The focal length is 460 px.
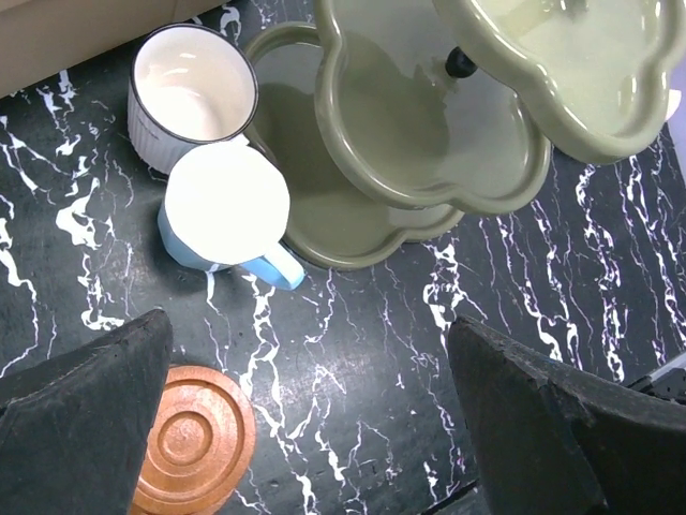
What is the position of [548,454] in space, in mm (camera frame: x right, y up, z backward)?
(38, -36, -87)

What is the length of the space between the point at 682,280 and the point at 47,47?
0.84 meters

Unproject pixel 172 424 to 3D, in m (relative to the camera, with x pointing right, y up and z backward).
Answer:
(-0.130, -0.127, -0.343)

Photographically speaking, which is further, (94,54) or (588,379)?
(94,54)

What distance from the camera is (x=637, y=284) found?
2.196 ft

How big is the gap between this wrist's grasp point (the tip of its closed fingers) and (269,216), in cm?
17.5

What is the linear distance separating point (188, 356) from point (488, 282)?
343 mm

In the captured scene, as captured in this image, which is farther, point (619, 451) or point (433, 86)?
point (433, 86)

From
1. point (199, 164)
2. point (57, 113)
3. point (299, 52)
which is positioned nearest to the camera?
point (199, 164)

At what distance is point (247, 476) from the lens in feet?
1.29

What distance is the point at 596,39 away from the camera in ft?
0.92

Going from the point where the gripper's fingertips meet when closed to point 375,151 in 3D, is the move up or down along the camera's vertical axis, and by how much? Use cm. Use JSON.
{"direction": "up", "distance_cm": 9.4}

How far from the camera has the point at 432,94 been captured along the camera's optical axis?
0.36 metres

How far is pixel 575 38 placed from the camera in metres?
0.27

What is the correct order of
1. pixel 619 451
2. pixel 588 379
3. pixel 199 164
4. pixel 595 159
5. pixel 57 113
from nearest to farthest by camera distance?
pixel 619 451
pixel 588 379
pixel 595 159
pixel 199 164
pixel 57 113

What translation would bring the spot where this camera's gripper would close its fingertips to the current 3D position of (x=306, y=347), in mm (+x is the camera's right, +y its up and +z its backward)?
(-24, -65, -284)

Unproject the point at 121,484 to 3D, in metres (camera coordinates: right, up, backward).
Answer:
(-0.053, -0.055, -0.107)

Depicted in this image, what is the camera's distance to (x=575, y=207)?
629 mm

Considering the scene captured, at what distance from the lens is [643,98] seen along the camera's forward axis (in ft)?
0.93

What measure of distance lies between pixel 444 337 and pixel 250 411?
0.23 meters

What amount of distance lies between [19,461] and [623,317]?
723 millimetres

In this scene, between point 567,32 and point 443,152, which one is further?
point 443,152

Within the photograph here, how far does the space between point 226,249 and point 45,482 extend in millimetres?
226

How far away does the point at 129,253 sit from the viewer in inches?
14.63

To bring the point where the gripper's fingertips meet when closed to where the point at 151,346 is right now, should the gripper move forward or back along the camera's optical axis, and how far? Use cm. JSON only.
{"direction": "back", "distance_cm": 2.3}

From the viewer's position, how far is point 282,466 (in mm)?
409

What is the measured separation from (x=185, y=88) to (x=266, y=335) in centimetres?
21.6
